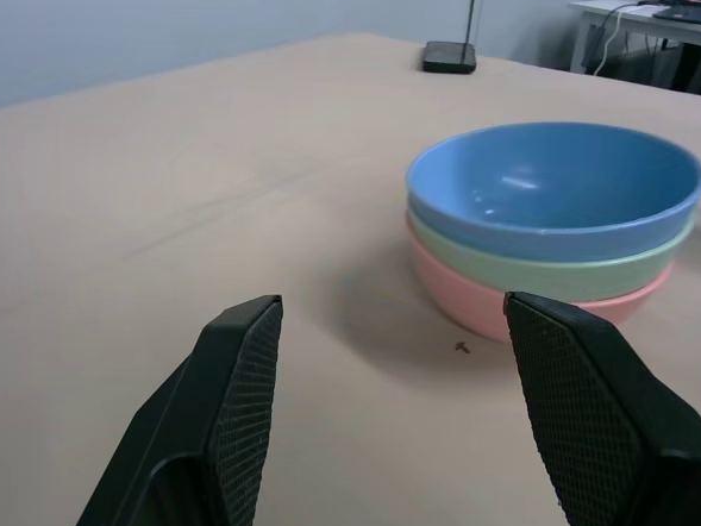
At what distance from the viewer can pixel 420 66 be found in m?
0.790

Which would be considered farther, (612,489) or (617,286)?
(617,286)

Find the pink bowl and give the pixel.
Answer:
(493,311)

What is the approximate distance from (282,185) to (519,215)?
213mm

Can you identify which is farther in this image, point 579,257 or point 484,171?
point 484,171

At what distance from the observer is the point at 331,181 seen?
432 mm

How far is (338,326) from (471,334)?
3.00 inches

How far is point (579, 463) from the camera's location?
7.0cm

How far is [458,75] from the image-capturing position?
29.37 inches

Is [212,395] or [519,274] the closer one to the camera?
[212,395]

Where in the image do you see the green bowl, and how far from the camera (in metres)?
(555,274), 0.207 metres

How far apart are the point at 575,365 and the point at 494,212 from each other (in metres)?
0.251

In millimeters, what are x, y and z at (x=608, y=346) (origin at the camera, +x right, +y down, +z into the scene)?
(39, 13, 71)

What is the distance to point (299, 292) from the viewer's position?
301mm

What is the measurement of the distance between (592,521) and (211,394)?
5.8 cm

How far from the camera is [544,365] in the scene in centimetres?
8.3

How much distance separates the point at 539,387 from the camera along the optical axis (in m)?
0.085

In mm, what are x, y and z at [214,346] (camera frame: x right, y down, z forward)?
(-21, 13, 73)

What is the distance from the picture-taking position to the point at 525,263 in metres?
0.209
